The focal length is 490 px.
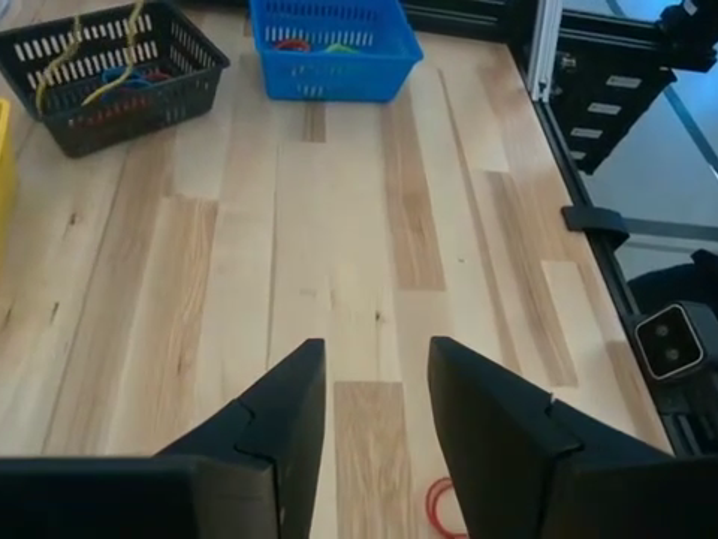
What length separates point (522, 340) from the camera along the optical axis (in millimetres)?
362

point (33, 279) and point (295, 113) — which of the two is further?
point (295, 113)

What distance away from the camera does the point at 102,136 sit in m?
0.375

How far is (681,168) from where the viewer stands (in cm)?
201.1

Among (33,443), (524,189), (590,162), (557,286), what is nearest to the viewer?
(33,443)

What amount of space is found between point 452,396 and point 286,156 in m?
0.364

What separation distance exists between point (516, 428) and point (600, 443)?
1.0 centimetres

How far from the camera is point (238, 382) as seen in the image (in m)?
0.301

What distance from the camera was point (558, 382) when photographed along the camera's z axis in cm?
34.8

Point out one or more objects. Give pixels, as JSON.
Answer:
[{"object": "red band", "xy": [443, 511]}]

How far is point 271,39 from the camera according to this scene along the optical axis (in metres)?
0.505

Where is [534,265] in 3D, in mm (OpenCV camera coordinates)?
(145, -3, 406)

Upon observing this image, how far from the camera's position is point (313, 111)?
1.525ft

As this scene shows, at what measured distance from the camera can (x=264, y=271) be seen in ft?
1.155

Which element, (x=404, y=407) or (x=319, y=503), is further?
(x=404, y=407)

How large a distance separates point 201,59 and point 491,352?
345 mm

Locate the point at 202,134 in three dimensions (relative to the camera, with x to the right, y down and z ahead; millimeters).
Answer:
(-137, -119, 419)

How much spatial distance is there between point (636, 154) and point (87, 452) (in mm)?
2236
